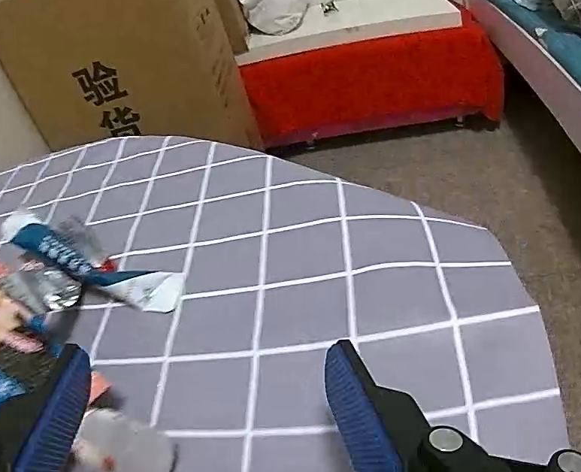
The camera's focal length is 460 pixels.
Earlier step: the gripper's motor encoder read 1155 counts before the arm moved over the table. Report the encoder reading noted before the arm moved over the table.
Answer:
The encoder read 1155 counts.
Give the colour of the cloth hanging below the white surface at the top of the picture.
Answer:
Bright red
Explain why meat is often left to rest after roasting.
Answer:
Resting lets the juices settle back through the meat so that less is lost when it is carved.
which of the point at column 158, row 190 and the table at column 319, row 295 does the camera see from farther away
Reply in plain English.
Answer:
Probably the point at column 158, row 190.
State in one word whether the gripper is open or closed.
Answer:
Open
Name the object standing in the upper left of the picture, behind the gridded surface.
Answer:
It is a cardboard box.
Give me the direct distance from the point at column 59, row 327 to the table at column 319, row 295. Roughly is fine. Reply in plain English.
Answer:
Close to 12 cm.
